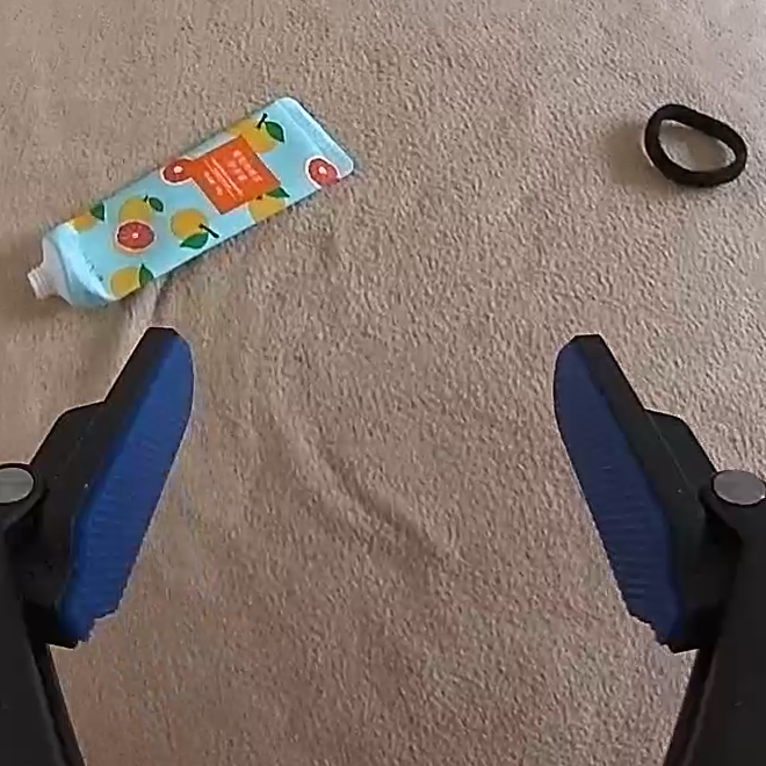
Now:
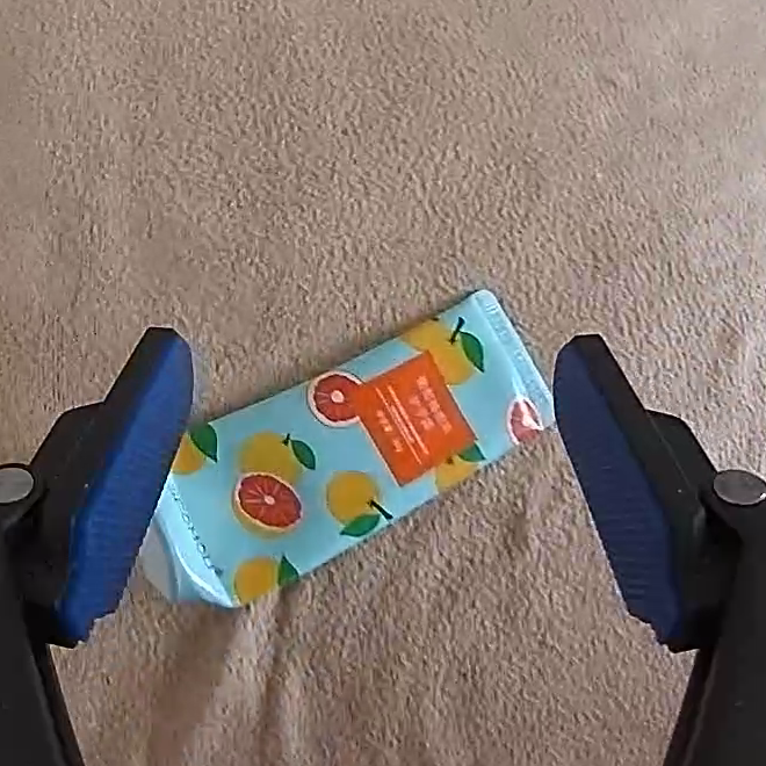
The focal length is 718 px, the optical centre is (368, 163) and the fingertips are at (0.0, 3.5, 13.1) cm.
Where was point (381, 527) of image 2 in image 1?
[213, 245]
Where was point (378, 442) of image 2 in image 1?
[206, 190]
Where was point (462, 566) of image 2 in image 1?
[287, 277]
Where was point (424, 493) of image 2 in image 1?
[244, 223]
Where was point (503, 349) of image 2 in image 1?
[297, 126]
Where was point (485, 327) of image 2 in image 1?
[284, 118]
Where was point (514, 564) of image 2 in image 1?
[330, 273]
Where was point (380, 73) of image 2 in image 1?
out of view
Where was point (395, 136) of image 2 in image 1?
[217, 23]
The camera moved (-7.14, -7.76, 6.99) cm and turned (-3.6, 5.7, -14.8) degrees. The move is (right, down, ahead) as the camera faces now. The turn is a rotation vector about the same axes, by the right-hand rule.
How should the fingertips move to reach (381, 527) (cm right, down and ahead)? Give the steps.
In image 1: (213, 245)
Lens distortion: too large to triangulate
Depth: about 13.1 cm
Right of the camera: about 0.3 cm
Down from the camera: about 7.3 cm
Offset = (right, down, depth) - fingertips = (0.3, 7.3, 13.1) - (0.0, 3.5, 13.1) = (0.3, 3.8, 0.0) cm
If I closed now, would that point be between the fingertips? no
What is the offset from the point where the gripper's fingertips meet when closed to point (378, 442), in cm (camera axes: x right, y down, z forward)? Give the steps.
In image 1: (206, 190)
Lens distortion: small
Without the rotation = (206, 190) rotated by (3.6, -5.7, 14.8) degrees = (134, 93)
Parallax in y = 93 - 442 = -349 px
Pixels from centre = 93 - 163 = -70 px
Depth = (focal length * move down - pixels from centre * move ahead) / parallax = (718 * (-7.76) - (-70) * 6.99) / (-349) = (-5571.68 - (-489.3)) / (-349) = -5082.38 / (-349) = 14.6 cm
Right of the camera: about 0.2 cm
Down from the camera: about 6.0 cm
Offset = (right, down, depth) - fingertips = (0.2, 6.0, 14.6) - (0.0, 3.5, 13.1) = (0.2, 2.5, 1.5) cm
If I closed now, would that point be between the fingertips? no
